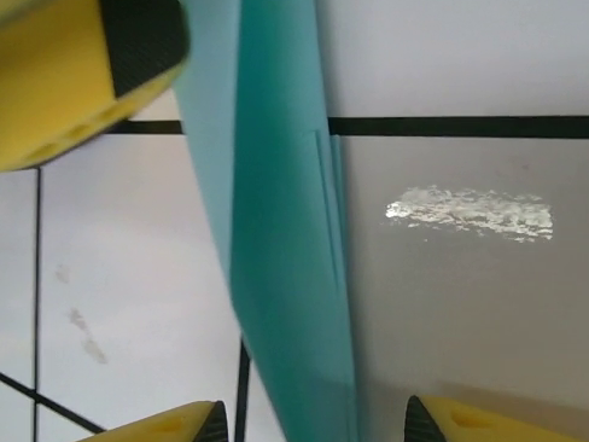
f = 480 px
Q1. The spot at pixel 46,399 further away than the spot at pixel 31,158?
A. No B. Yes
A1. B

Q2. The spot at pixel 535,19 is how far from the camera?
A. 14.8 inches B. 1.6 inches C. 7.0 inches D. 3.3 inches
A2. D

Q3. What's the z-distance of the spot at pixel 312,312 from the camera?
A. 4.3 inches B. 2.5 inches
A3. A

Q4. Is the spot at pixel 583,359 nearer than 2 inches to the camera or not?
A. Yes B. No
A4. B

